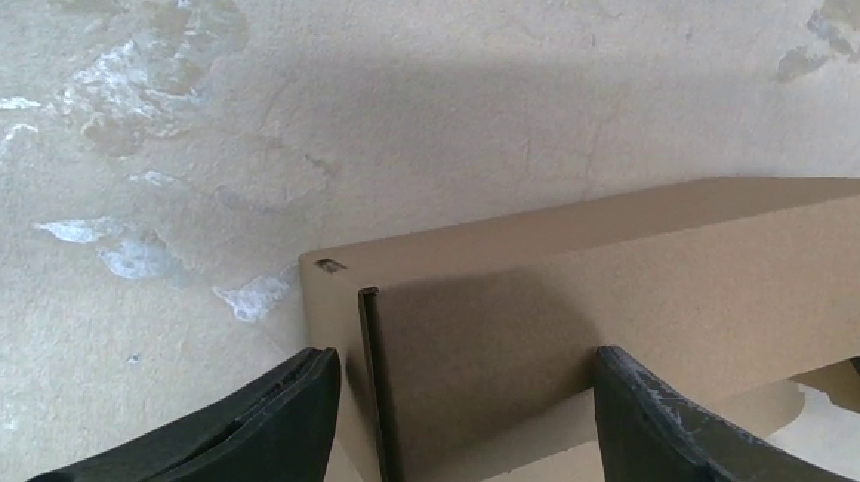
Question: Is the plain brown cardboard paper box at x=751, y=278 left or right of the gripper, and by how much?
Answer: Approximately 7.4 centimeters right.

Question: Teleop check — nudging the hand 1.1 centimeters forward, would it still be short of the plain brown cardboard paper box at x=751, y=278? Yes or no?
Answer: Yes

